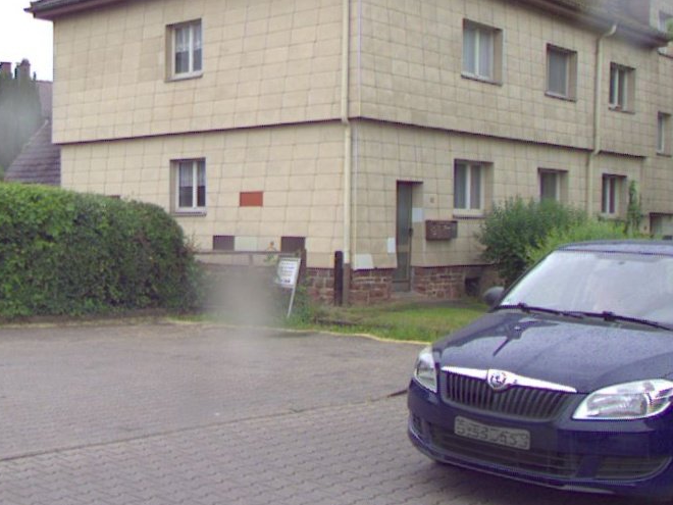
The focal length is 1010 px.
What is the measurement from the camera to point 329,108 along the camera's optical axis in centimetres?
1810

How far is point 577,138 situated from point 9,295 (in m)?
14.7

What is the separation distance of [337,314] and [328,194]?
8.01 ft

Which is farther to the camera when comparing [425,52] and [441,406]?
[425,52]

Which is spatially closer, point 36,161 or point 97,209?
point 97,209

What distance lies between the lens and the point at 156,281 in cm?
1765

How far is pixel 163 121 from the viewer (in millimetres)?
20399

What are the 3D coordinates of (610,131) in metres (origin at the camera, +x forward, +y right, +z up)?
(26.54, 6.38, 2.80)

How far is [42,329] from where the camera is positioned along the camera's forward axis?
1417cm

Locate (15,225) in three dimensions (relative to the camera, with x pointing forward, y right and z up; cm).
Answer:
(1511, -493, 39)

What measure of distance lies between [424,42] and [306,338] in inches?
284

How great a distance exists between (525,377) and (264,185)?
44.9 feet

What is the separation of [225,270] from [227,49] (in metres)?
4.07

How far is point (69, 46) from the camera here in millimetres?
22027

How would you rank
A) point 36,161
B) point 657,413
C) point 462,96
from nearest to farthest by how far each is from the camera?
point 657,413
point 462,96
point 36,161

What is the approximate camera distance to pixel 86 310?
53.1ft

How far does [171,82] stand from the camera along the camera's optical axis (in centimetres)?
2021

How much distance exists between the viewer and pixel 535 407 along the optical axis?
5647mm

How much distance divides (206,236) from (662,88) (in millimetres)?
14595

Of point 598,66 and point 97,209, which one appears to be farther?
point 598,66

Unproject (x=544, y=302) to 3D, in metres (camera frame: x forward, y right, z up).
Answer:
(7.03, 1.29, -0.31)

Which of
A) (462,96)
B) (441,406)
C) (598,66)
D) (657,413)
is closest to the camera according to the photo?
(657,413)

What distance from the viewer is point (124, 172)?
21.3m
